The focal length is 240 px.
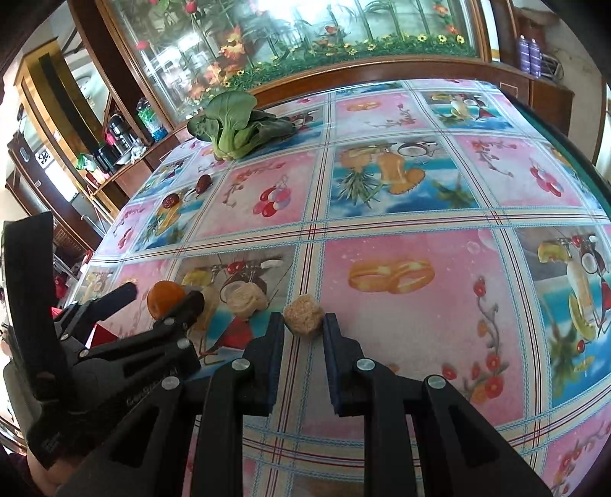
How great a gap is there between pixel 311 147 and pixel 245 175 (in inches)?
3.58

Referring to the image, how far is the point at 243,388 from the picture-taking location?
0.071 m

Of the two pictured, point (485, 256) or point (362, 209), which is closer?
point (485, 256)

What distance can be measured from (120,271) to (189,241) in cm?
14.8

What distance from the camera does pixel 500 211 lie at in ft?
0.433

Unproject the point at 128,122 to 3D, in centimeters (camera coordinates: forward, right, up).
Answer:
(102.3, -113.5, 89.1)

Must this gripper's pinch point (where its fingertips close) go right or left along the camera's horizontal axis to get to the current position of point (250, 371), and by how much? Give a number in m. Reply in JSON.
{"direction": "left", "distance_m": 0.020}

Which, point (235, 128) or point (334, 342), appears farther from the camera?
point (235, 128)

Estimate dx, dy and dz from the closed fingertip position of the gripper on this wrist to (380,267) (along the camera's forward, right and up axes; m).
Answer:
(0.014, 0.048, 0.031)

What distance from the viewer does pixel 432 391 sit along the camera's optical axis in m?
0.060

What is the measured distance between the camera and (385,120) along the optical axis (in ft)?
0.871

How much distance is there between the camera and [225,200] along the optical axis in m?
0.258

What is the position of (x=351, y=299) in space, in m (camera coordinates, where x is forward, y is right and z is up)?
(0.137, 0.029, -0.024)

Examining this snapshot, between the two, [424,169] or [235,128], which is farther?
[235,128]

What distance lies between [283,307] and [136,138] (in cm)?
177.5

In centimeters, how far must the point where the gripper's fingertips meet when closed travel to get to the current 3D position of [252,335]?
3.8

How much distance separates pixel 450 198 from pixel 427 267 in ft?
0.232

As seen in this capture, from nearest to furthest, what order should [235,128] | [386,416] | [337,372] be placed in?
1. [386,416]
2. [337,372]
3. [235,128]

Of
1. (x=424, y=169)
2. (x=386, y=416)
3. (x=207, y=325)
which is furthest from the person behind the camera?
(x=424, y=169)

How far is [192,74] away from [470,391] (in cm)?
151.0

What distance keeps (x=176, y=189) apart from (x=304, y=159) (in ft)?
0.783

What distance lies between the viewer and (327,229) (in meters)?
0.176

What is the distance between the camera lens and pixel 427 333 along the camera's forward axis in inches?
4.30

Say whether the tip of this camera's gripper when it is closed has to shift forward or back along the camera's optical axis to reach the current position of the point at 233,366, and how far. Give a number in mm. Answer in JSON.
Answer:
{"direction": "back", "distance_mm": 52}

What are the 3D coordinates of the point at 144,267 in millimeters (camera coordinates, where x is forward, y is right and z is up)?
(242, -195, -10)

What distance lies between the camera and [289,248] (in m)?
0.177

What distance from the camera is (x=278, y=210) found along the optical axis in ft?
0.690
